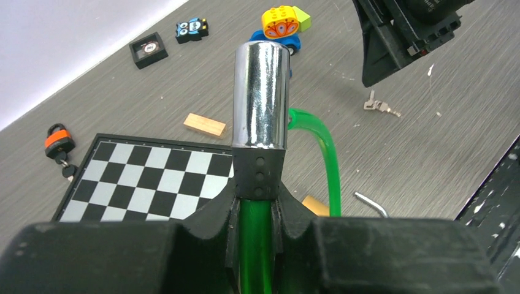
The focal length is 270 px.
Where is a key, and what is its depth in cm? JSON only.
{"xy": [69, 169], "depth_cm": 45.6}
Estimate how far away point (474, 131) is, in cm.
38.0
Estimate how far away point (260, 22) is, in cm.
56.8
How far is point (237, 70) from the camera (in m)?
0.095
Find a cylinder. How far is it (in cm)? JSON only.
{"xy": [260, 105], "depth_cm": 9.1}
